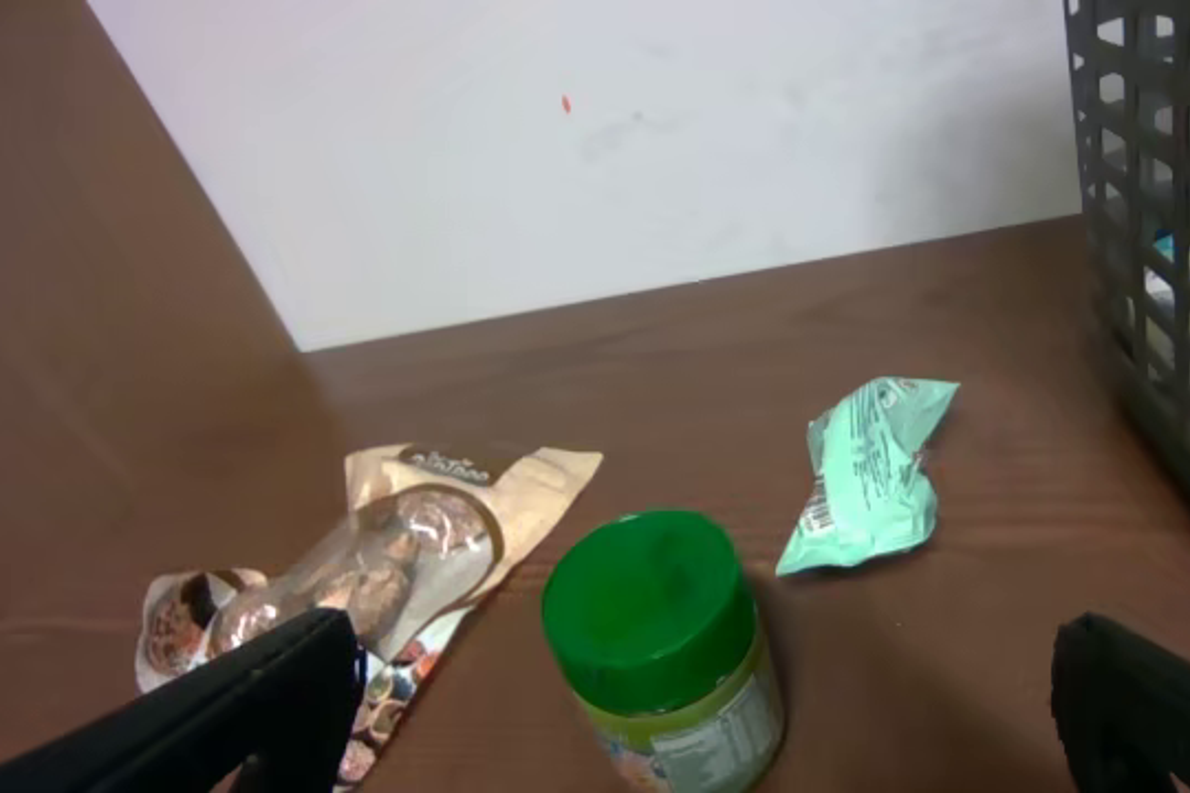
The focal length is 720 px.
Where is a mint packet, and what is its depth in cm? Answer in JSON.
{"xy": [867, 514], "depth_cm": 29.3}
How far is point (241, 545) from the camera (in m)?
0.459
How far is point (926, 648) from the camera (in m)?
0.277
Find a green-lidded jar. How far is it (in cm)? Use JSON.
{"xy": [651, 626], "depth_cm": 21.3}
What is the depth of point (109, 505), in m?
0.536
